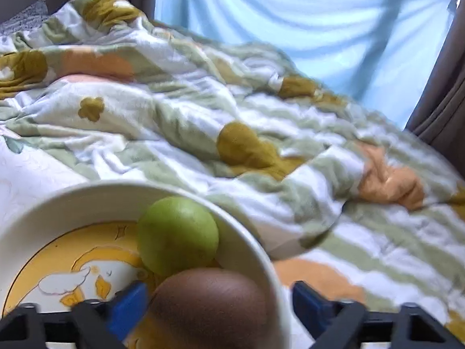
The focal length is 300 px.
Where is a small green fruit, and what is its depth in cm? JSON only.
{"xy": [177, 233], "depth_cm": 16.6}
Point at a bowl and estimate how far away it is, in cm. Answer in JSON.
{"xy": [73, 208], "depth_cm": 19.3}
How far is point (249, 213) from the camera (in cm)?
40.8
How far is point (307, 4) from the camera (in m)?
0.958
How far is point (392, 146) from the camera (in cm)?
76.2
